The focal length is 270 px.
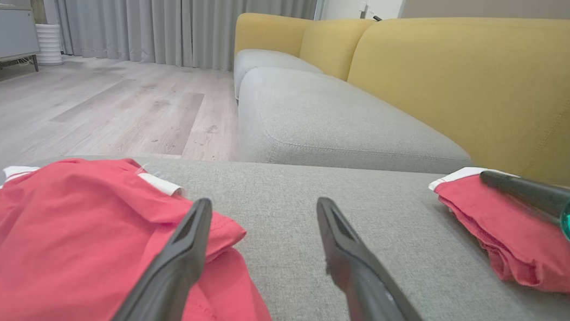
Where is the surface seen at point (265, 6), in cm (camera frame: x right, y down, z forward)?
(-23.4, -177.6, 320.6)

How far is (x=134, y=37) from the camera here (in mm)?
3041

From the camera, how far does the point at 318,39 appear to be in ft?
7.013

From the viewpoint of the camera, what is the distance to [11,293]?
0.106 m

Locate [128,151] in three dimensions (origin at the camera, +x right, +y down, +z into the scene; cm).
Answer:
(-68.4, -4.4, 110.9)

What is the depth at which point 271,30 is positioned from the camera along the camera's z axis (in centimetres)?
262.2

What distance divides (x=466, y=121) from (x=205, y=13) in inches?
123.42

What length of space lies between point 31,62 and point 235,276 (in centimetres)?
326.9

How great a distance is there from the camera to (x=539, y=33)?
0.670 m

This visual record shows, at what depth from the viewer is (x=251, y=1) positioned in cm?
315.7

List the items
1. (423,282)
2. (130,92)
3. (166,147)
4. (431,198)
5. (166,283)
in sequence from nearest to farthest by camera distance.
(166,283) → (423,282) → (431,198) → (166,147) → (130,92)

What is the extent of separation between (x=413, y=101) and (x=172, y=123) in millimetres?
1189

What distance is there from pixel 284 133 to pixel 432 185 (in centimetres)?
35.4

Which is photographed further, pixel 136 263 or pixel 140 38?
pixel 140 38

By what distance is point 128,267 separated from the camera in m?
0.126

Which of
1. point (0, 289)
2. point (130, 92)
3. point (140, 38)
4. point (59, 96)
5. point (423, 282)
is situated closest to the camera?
point (0, 289)

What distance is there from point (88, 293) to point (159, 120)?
1541mm

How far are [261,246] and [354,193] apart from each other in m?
0.154

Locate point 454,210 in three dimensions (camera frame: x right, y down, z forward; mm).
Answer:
(172, 51, 278)

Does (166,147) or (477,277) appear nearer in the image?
(477,277)

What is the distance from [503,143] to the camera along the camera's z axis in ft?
2.272

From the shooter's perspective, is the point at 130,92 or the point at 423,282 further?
the point at 130,92

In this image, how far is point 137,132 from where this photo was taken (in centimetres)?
129.1
